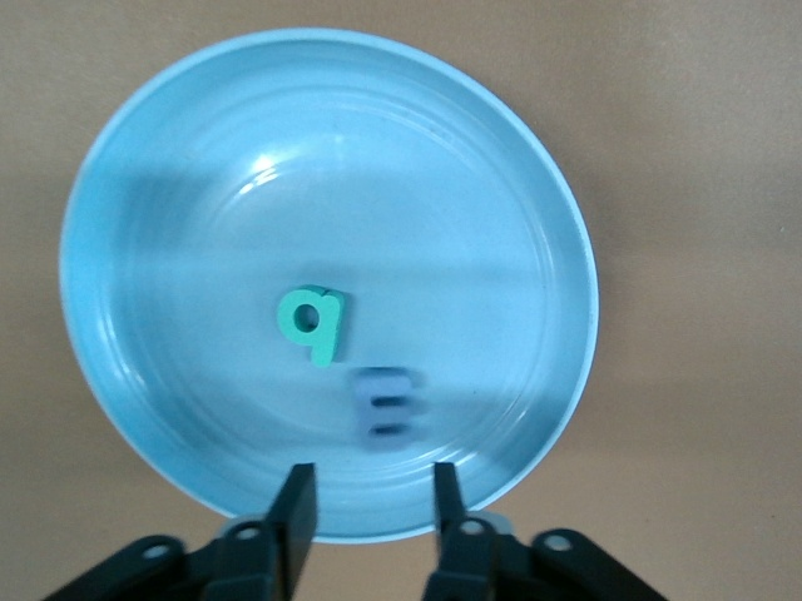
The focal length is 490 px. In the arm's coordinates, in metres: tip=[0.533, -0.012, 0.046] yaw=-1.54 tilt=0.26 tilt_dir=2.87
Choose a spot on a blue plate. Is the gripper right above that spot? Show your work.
Blue plate: pixel (152, 189)
Spot straight below the gripper: (388, 415)
Gap right in the image ≈ -0.084 m
Gap up in the image ≈ 0.097 m
Image right, in the arm's axes = (cos(yaw), sin(yaw)) = (cos(-1.54), sin(-1.54)) = (0.031, -1.000)
Image up, in the arm's axes = (-sin(yaw), cos(yaw)) = (1.000, 0.031)
Move = gap right × image right + gap up × image up = -0.084 × (0.031, -1.000) + 0.097 × (1.000, 0.031) = (0.094, 0.087) m
Goal = tip + move = (0.533, -0.012) + (0.094, 0.087) = (0.627, 0.075) m
Length of the move = √(0.094² + 0.087²) = 0.128 m
Lined up (within 0.02 m)? 0.128 ≥ 0.02, so no
